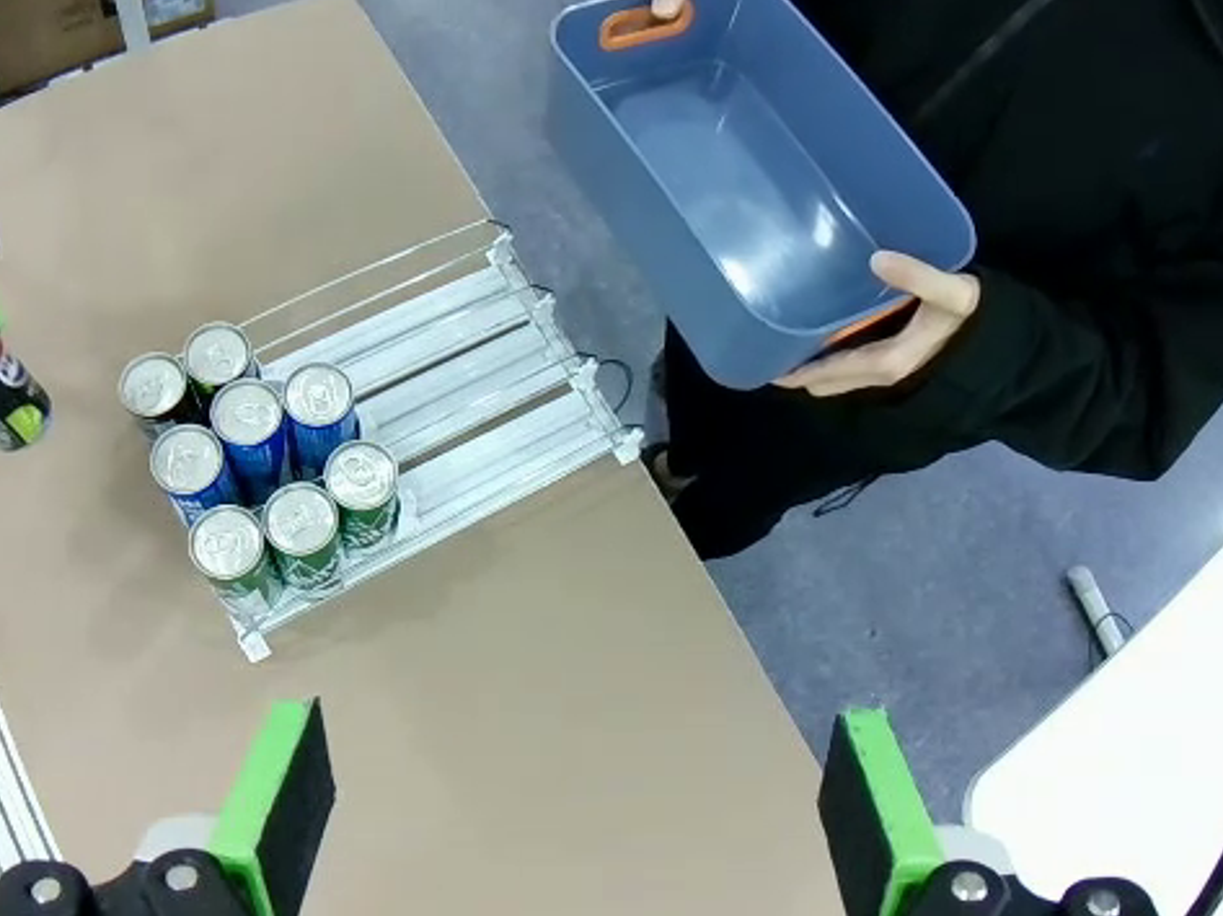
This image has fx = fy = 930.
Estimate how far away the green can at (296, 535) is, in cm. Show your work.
Real size: about 4.8 cm
Edges: (268, 538), (338, 533)
Apparent size = sqrt((338 - 268)^2 + (538 - 533)^2) = 70 px
Distance = focal length * real size / apparent size = 930 * 4.8 / 70 = 63.8 cm
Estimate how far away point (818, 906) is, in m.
0.715
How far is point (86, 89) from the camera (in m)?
0.875
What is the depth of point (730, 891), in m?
0.709
